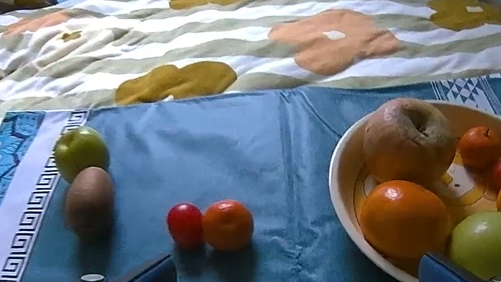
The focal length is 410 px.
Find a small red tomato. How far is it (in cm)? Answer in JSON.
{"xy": [185, 217], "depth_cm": 28.7}
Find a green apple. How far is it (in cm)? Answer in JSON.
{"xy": [79, 148], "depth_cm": 31.9}
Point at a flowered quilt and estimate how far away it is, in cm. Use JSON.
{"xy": [342, 25], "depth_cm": 93.5}
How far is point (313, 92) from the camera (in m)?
0.434
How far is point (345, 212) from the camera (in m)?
0.276
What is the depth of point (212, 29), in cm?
95.1
